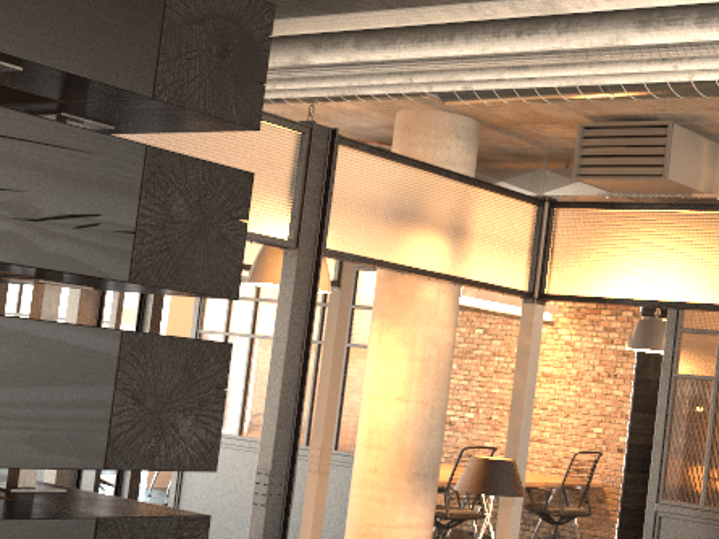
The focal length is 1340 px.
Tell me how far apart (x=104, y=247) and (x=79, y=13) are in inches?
18.1

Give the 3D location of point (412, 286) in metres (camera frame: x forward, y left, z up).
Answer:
(7.77, -0.32, -0.10)

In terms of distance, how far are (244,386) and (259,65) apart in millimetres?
8398

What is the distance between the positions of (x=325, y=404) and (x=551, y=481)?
419 centimetres

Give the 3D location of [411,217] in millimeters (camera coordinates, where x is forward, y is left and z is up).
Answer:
(7395, -293, 282)

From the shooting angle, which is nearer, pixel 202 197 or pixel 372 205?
pixel 202 197

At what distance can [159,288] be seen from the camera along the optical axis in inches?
117

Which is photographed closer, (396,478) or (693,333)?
(396,478)

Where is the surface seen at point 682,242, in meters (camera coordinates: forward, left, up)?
(7.55, -1.84, 0.16)

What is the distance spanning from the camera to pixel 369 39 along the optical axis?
198 inches

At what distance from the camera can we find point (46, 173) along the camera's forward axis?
109 inches

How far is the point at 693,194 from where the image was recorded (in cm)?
734

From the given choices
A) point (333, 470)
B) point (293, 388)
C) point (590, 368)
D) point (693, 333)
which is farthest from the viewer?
point (590, 368)

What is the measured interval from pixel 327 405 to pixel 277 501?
8.22ft

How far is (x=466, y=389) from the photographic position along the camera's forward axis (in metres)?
14.6

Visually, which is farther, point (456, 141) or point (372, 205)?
point (456, 141)

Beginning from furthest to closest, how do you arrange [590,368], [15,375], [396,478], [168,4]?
[590,368] → [396,478] → [168,4] → [15,375]

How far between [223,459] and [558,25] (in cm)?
762

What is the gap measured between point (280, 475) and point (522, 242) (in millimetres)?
2243

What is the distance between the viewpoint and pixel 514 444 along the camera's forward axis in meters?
8.12

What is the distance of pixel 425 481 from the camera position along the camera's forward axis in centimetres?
774

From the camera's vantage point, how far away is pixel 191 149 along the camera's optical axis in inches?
249

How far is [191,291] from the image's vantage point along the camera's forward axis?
3039mm
